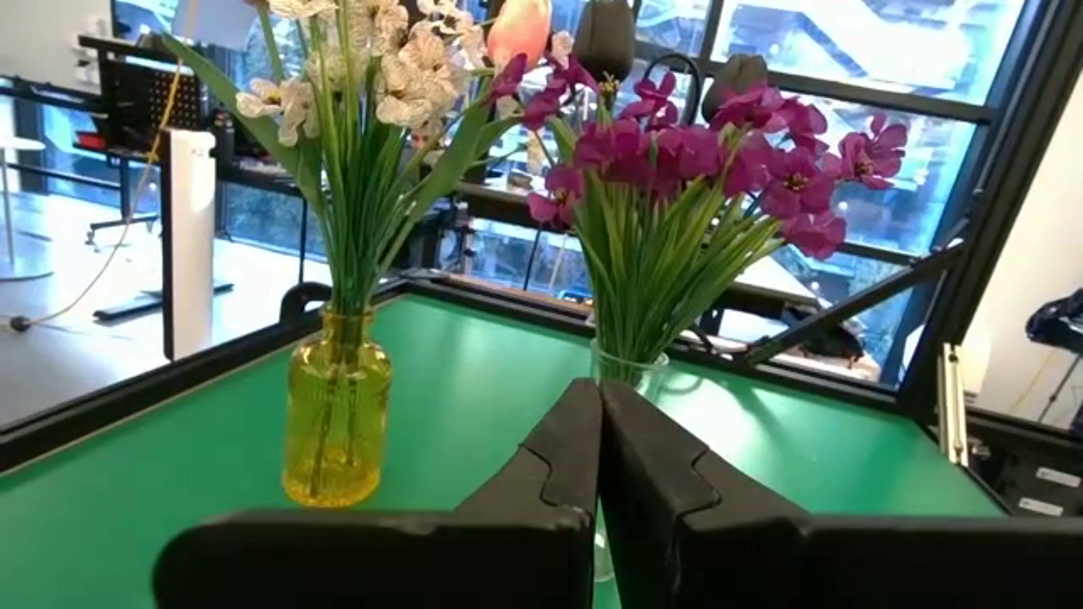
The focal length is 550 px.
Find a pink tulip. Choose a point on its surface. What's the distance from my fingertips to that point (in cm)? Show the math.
Where the fingertips would meet: at (597, 406), depth ≈ 11.0 cm
Pink tulip: at (516, 34), depth ≈ 30.5 cm
Forward = object depth - fingertip depth = 30.5 - 11.0 = 19.5 cm
Right of the fingertips ≈ -2.7 cm
Down from the fingertips ≈ -17.3 cm
Straight-line distance = √(forward² + right² + down²) = √(19.5² + (-2.7)² + (-17.3)²) = 26.2 cm
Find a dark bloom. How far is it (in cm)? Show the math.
Pixel: (814, 234)
Edges: (796, 216), (837, 247)
Apparent size = √((837 - 796)² + (247 - 216)²) = 51 px
Actual size ≈ 2.5 cm
Distance = focal length × actual size / apparent size = 550 × 2.5 / 51 = 27.0 cm
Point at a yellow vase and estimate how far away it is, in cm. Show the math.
Pixel: (340, 364)
Edges: (288, 406), (386, 411)
Apparent size = √((386 - 288)² + (411 - 406)²) = 98 px
Actual size ≈ 6.0 cm
Distance = focal length × actual size / apparent size = 550 × 6.0 / 98 = 33.7 cm
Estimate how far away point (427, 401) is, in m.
0.517
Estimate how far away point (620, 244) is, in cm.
28.4
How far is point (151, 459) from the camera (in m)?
0.368
